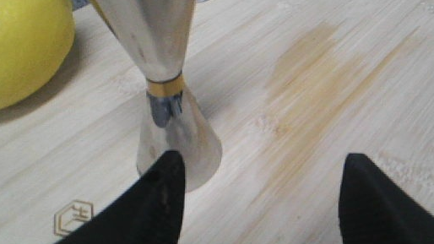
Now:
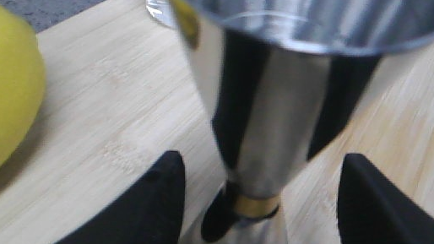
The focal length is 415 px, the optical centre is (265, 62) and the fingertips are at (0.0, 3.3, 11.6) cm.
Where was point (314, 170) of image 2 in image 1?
[258, 98]
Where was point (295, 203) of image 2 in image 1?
[237, 118]
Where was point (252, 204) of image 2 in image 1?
[156, 87]
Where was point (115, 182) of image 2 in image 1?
[117, 99]
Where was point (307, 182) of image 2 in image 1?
[250, 106]
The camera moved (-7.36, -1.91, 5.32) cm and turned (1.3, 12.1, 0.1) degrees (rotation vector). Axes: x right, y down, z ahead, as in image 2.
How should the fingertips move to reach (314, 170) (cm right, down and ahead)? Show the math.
Same point in image 1: (258, 98)
Lens distortion: small
Without the rotation = (258, 98) rotated by (-1.3, -12.1, -0.1) degrees = (169, 109)
Disparity in x = 169 − 314 = -145 px
Pixels from centre = 169 − 265 = -96 px
Depth = (focal length × move right − pixels from centre × move ahead) / disparity = (415 × (-7.36) − (-96) × 5.32) / (-145) = (-3054.4 − (-510.72)) / (-145) = -2543.68 / (-145) = 17.5 cm
Right of the camera = (x − centre x) × depth / focal length = (314 − 265) × 17.5 / 415 = 2.1 cm
Down from the camera = (y − centre y) × depth / focal length = (170 − 62) × 17.5 / 415 = 4.6 cm
Offset = (right, down, depth) − fingertips = (2.1, 4.6, 17.5) − (0.0, 3.3, 11.6) = (2.1, 1.3, 5.9) cm
Would closing now pinch that exact spot? no
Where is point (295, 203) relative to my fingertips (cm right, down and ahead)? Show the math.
Same point in image 1: (237, 118)
Lens distortion: small
Without the rotation = (237, 118) rotated by (-1.3, -12.1, -0.1) degrees = (146, 130)
Disparity in x = 146 − 295 = -149 px
Pixels from centre = 146 − 265 = -119 px
Depth = (focal length × move right − pixels from centre × move ahead) / disparity = (415 × (-7.36) − (-119) × 5.32) / (-149) = (-3054.4 − (-633.08)) / (-149) = -2421.32 / (-149) = 16.3 cm
Right of the camera = (x − centre x) × depth / focal length = (295 − 265) × 16.3 / 415 = 1.2 cm
Down from the camera = (y − centre y) × depth / focal length = (203 − 62) × 16.3 / 415 = 5.5 cm
Offset = (right, down, depth) − fingertips = (1.2, 5.5, 16.3) − (0.0, 3.3, 11.6) = (1.2, 2.2, 4.7) cm
Would closing now pinch that exact spot? no
